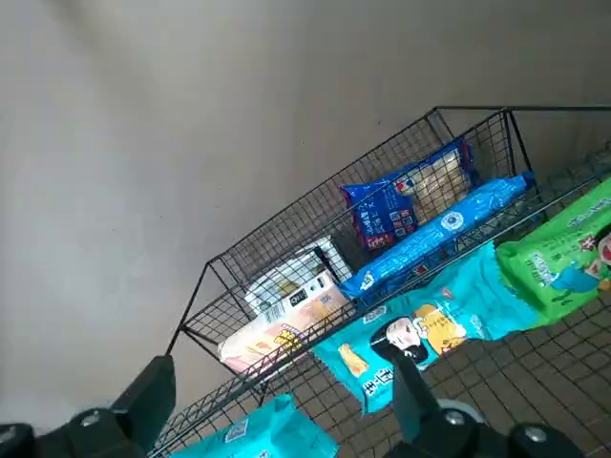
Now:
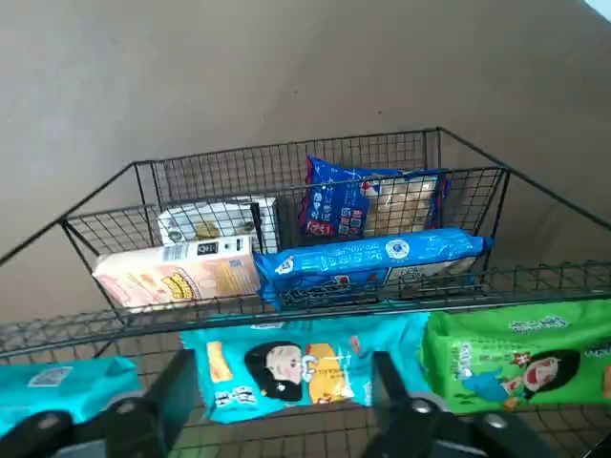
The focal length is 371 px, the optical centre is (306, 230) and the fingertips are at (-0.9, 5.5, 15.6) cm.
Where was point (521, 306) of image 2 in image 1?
[570, 206]
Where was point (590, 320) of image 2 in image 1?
out of view
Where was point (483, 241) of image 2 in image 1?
[523, 177]
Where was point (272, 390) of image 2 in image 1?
[403, 360]
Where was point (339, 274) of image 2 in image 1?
[414, 265]
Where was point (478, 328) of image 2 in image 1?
[541, 239]
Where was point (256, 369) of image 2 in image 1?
[383, 349]
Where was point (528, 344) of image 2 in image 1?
[586, 229]
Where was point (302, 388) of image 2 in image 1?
[425, 346]
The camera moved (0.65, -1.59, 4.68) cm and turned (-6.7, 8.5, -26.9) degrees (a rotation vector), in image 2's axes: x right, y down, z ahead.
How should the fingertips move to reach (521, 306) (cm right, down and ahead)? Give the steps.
Match in image 1: (570, 206)
Lens distortion: small
With the camera's turn undone = (570, 206) rotated by (6.7, -8.5, 26.9) degrees = (489, 267)
Parallax in y = 267 - 306 = -39 px
Pixels from centre = 267 - 230 = 37 px
Depth = (focal length * move down - pixels from centre * move ahead) / parallax = (371 * (-1.59) - 37 * 4.68) / (-39) = (-589.89 - 173.16) / (-39) = -763.05 / (-39) = 19.6 cm
Right of the camera ~ 11.5 cm
Down from the camera ~ 4.1 cm
From the fingertips = (right, down, depth) - fingertips = (11.5, 4.1, 19.6) - (-0.9, 5.5, 15.6) = (12.4, -1.4, 4.0) cm
Between the fingers? no
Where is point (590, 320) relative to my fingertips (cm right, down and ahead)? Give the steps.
Match in image 1: out of view, so can't triangulate
Estimated depth ~ 16.4 cm
Right of the camera = (x - centre x) * depth / focal length = (590 - 306) * 16.4 / 371 = 12.6 cm
Down from the camera = (y - centre y) * depth / focal length = (320 - 230) * 16.4 / 371 = 4.0 cm
From the fingertips = (right, down, depth) - fingertips = (12.6, 4.0, 16.4) - (-0.9, 5.5, 15.6) = (13.5, -1.5, 0.8) cm
Between the fingers? no
